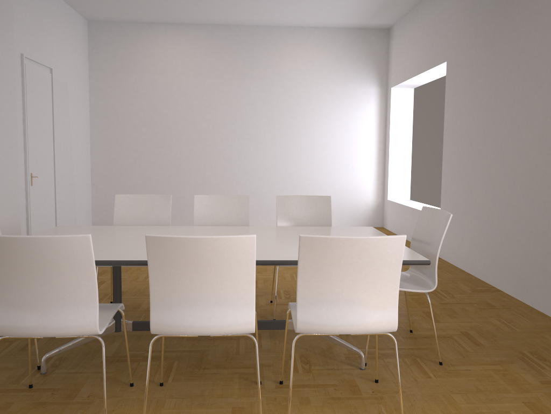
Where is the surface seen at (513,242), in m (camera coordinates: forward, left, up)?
(4.39, -2.19, -0.42)

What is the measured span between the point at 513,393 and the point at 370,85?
6587 millimetres

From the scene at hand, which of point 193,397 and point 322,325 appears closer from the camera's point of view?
point 322,325

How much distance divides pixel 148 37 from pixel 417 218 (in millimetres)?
5340

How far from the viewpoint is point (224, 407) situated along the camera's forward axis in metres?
2.41

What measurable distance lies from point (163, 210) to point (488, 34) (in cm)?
369

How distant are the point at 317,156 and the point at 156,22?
141 inches

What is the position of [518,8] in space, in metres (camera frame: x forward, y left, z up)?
(4.33, -2.21, 1.71)

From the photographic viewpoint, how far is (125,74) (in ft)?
26.9

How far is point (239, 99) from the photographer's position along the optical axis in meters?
8.32

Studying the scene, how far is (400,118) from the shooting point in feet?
27.2

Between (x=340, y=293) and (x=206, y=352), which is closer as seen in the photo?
(x=340, y=293)

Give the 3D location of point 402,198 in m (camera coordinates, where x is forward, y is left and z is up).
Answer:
(8.40, -2.23, -0.02)

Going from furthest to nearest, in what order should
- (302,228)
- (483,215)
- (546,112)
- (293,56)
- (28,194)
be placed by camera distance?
(293,56) → (28,194) → (483,215) → (546,112) → (302,228)

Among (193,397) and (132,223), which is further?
(132,223)

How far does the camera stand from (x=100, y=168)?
27.2ft

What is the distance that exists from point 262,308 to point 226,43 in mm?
5594

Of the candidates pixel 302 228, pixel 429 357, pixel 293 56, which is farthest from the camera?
pixel 293 56

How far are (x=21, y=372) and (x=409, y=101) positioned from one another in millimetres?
7183

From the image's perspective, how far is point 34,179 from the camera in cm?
606

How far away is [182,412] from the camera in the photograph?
2360mm

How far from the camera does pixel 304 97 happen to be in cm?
838

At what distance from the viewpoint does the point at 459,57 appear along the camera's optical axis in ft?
18.2
